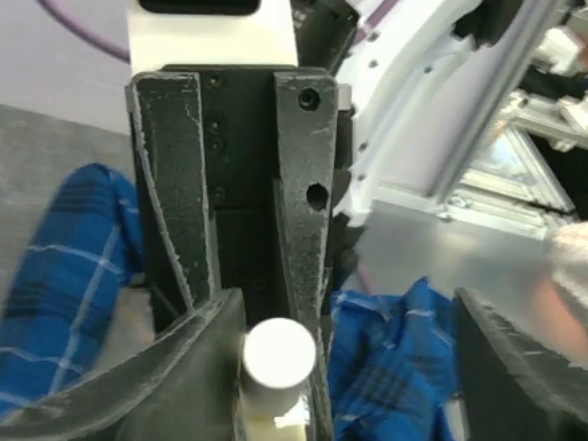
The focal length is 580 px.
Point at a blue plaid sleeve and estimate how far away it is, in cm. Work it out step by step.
Location: (82, 261)
Edges: (9, 292), (100, 348)
Apparent size = √((100 − 9)² + (348 − 292)²) = 107 px
Real size ≈ 9.0 cm
Depth = focal length × real size / apparent size = 580 × 9.0 / 107 = 48.8 cm
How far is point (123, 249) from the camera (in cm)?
55.9
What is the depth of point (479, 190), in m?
1.01
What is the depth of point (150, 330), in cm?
54.1
